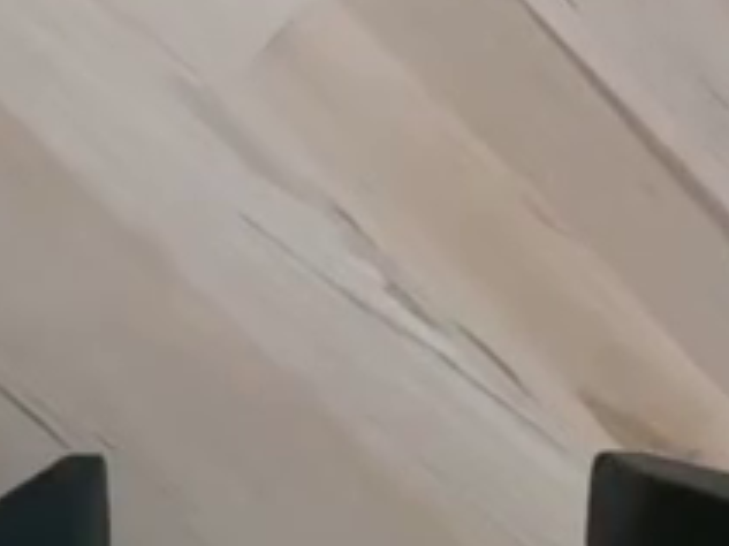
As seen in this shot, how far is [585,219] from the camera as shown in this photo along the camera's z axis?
341mm

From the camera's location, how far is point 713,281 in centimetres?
35.5

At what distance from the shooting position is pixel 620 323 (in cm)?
34.2

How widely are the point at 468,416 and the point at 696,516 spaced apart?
0.749 ft

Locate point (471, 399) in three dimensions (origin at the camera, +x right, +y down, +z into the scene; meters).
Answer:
(0.030, 0.036, 0.323)

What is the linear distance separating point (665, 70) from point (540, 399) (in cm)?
11.0

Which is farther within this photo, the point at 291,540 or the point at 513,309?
the point at 513,309

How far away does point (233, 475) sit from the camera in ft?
0.972

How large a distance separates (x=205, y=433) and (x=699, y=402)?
0.153 metres

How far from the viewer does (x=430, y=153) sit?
326mm

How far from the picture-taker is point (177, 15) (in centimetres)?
30.4

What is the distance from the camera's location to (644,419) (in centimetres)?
34.1

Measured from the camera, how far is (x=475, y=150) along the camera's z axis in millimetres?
331

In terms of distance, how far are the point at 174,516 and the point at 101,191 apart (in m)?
0.088

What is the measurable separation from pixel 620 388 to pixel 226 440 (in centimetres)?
12.0

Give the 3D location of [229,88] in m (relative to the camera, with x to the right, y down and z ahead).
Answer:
(-0.038, -0.051, 0.307)

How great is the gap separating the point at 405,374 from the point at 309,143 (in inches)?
2.76

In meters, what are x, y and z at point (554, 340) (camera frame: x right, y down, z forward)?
(0.054, 0.020, 0.334)

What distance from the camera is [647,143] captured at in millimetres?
352
